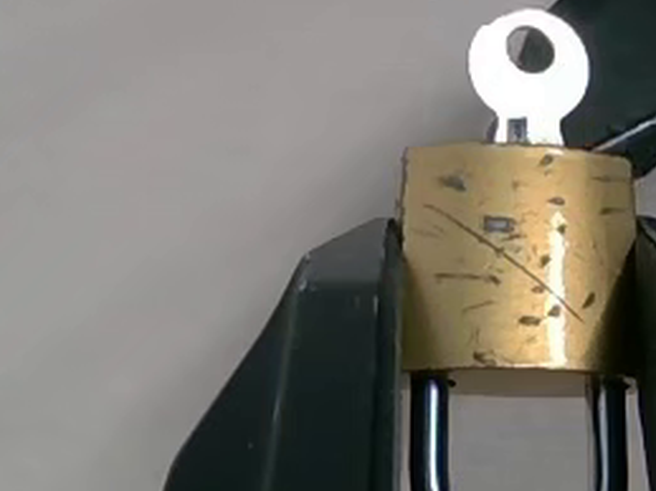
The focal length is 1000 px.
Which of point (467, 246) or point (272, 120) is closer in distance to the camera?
point (467, 246)

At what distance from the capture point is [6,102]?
275mm

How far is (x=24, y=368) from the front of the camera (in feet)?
0.724

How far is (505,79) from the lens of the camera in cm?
10.9

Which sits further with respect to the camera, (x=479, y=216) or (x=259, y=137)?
(x=259, y=137)

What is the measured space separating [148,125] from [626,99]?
177mm

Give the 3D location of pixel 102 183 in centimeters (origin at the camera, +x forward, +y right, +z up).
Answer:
(25.3, -5.5, 1.6)

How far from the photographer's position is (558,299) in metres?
0.093

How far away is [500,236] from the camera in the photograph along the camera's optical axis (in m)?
0.096

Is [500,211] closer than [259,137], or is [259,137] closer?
[500,211]

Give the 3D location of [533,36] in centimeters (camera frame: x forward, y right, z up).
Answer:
(10.6, 2.2, 2.3)

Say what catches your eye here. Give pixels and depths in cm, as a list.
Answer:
- small silver key (525, 72): 11.2 cm
- brass padlock (515, 264): 9.5 cm

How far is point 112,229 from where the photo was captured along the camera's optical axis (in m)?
0.244

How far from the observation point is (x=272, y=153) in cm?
26.1

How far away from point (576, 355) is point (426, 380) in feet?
0.047

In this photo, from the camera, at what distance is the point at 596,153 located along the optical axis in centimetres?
11.0
